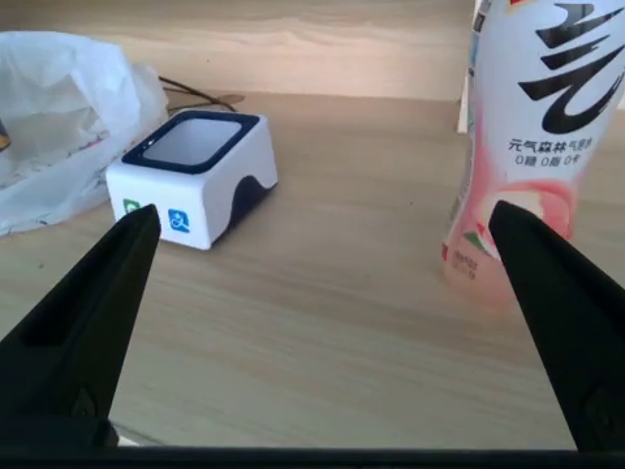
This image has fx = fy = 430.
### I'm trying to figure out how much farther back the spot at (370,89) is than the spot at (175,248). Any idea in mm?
244 mm

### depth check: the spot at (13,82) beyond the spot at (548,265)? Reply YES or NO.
YES

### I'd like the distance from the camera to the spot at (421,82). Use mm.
546 mm

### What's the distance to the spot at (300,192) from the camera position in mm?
386 mm

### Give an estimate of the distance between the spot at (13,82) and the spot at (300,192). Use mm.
420 mm

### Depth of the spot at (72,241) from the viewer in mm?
347 mm

